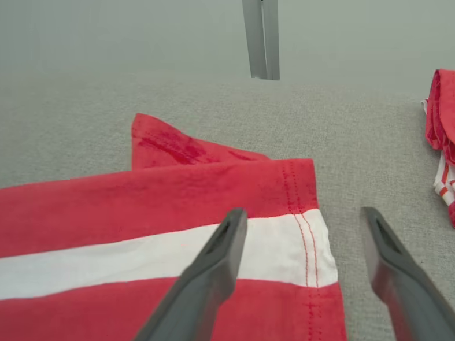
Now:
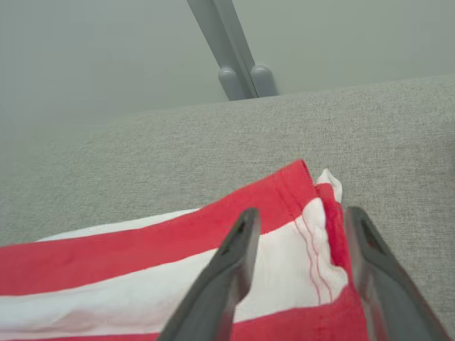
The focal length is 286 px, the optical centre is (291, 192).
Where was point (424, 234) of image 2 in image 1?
[398, 132]
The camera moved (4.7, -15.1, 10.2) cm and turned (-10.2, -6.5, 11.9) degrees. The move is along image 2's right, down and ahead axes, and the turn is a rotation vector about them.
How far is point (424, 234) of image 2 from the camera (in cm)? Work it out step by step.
Match in image 1: (398, 132)
Lens distortion: small
Without the rotation = (398, 132) rotated by (10.2, 6.5, -11.9) degrees = (423, 44)
Disparity in y = 44 - 234 = -190 px
Pixels from centre = 44 - 192 = -148 px
Depth = (focal length * move down - pixels from centre * move ahead) / disparity = (286 * (-15.1) - (-148) * 10.2) / (-190) = (-4318.6 - (-1509.6)) / (-190) = -2809 / (-190) = 14.8 cm
